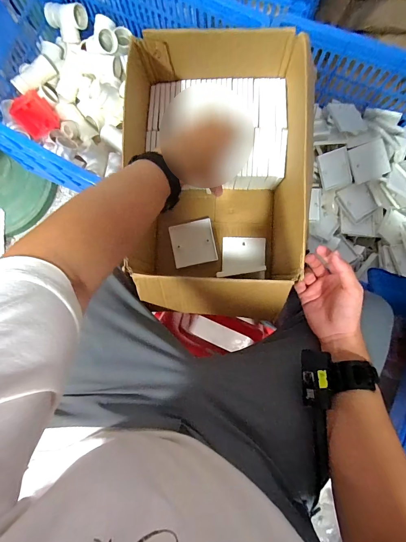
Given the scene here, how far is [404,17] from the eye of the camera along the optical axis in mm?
827

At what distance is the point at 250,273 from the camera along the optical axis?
56.0 centimetres

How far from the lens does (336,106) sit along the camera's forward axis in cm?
71.7

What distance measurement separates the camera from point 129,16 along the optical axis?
73.2cm

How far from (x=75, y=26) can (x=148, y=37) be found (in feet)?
1.838

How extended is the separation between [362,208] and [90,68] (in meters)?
0.830

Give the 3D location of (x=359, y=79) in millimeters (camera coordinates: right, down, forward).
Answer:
(351, -427, 646)

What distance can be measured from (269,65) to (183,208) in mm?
278

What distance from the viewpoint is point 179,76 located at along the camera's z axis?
19.30 inches

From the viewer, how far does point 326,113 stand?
71.8 centimetres

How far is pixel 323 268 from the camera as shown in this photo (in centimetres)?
45.0

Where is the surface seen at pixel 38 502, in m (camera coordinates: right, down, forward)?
(-0.092, 0.128, 0.161)

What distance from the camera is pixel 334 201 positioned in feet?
2.416

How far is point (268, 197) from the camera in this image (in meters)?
0.572

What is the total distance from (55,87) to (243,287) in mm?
811

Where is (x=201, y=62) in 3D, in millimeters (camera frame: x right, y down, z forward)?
(-2, -337, 467)

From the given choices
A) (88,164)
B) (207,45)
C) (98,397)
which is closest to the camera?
(98,397)

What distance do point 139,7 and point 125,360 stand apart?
0.816m

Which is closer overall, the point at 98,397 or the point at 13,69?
the point at 98,397

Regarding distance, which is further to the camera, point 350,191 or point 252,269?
point 350,191

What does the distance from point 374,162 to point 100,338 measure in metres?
0.716

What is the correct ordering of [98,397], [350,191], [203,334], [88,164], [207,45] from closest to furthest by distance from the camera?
[98,397] < [207,45] < [350,191] < [88,164] < [203,334]

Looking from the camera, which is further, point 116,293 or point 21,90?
point 21,90
